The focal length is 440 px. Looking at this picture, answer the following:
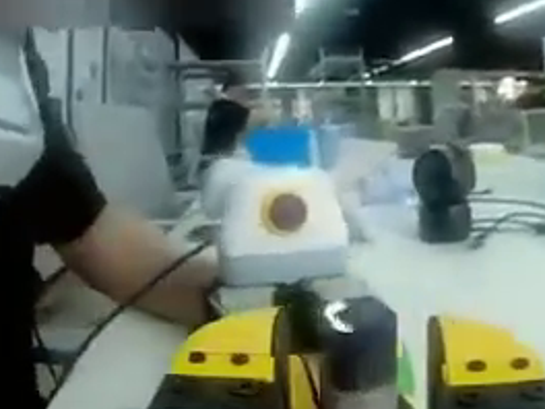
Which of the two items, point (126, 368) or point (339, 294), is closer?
point (339, 294)

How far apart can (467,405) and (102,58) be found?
4.014 meters

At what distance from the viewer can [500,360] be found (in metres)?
0.080

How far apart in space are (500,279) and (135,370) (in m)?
0.373

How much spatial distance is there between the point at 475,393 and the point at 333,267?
19.2 cm

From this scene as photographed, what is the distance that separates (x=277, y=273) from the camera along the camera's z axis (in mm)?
256

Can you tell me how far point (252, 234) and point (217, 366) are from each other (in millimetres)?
164

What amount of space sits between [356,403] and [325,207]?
14.3cm

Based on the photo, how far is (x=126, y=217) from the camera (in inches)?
18.12

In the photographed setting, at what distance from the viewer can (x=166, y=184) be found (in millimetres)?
1747

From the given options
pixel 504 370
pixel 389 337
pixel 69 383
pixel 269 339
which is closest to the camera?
pixel 504 370

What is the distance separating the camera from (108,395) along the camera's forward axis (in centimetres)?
27.9

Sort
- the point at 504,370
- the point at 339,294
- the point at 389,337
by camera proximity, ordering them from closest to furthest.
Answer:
the point at 504,370, the point at 389,337, the point at 339,294

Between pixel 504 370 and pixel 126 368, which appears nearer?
pixel 504 370

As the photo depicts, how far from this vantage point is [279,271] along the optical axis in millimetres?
256

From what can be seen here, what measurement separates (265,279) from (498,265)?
35.2 cm

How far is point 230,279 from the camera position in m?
0.254

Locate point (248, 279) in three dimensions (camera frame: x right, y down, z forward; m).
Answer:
(-0.015, 0.044, 0.254)

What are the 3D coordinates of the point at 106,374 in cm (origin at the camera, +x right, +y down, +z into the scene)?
(-13.2, 13.4, 30.5)

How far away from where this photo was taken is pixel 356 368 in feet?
0.435

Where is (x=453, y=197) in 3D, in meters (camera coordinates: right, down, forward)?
(0.255, -0.005, 0.590)

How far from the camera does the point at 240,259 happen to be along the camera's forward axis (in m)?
0.250
